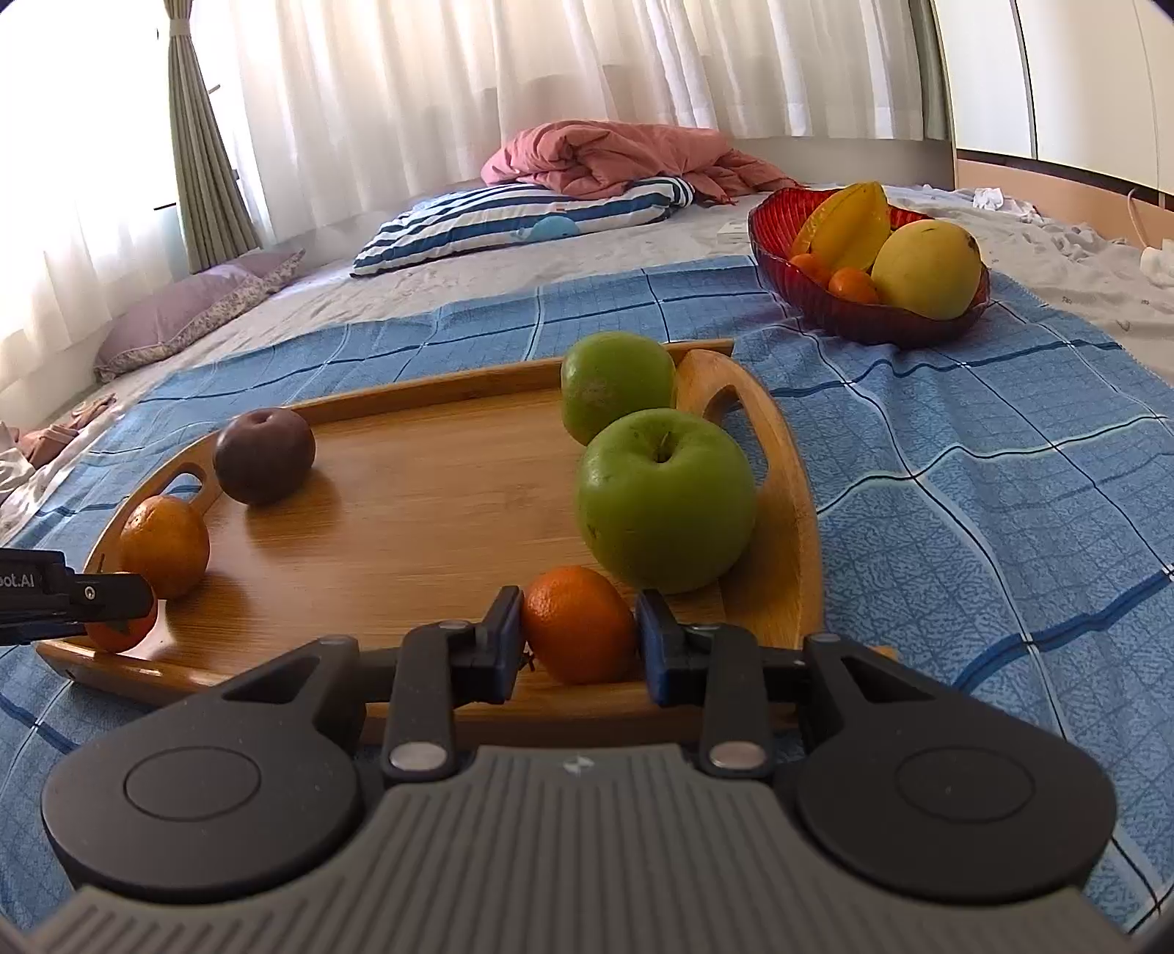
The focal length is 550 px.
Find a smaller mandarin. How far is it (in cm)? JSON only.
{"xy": [576, 620], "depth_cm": 12.8}
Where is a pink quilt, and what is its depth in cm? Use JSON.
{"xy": [616, 158], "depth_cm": 95.7}
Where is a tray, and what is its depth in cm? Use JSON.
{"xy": [796, 528], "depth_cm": 16.7}
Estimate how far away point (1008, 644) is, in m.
0.127
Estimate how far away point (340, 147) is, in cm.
137.2
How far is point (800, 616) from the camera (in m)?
0.146
